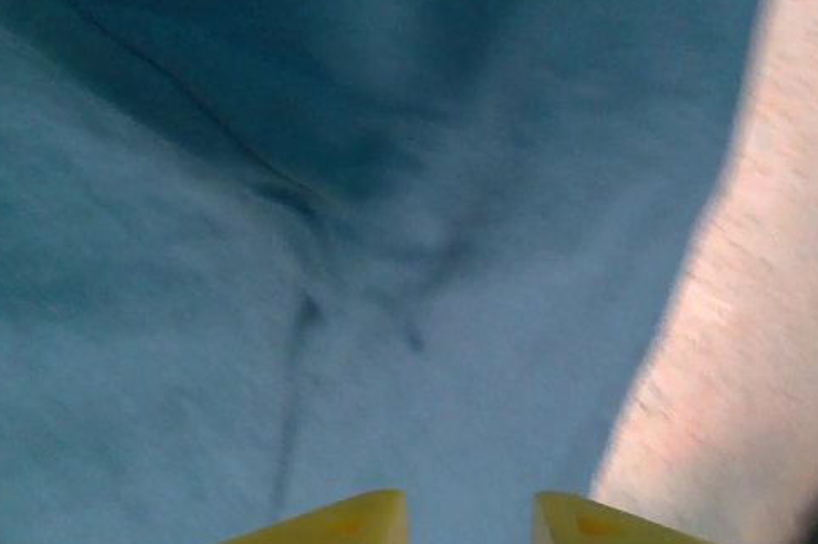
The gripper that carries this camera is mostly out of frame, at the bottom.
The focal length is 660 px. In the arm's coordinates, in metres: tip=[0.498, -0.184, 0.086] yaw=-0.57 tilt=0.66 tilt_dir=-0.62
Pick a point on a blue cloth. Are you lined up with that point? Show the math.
Blue cloth: at (319, 180)
Spot straight below the gripper: (273, 318)
Offset right in the picture ≈ 0.014 m
Offset up in the picture ≈ 0.028 m
Picture right, in the arm's axes = (cos(yaw), sin(yaw)) = (cos(-0.57), sin(-0.57)) = (0.842, -0.540)
Picture up, in the arm's axes = (-sin(yaw), cos(yaw)) = (0.540, 0.842)
Move = offset right × picture right + offset up × picture up = 0.014 × (0.842, -0.540) + 0.028 × (0.540, 0.842) = (0.027, 0.016) m
Target = tip + move = (0.498, -0.184) + (0.027, 0.016) = (0.525, -0.168) m
Length of the move = √(0.027² + 0.016²) = 0.031 m
Lined up (within 0.02 m)? 0.031 ≥ 0.02, so no
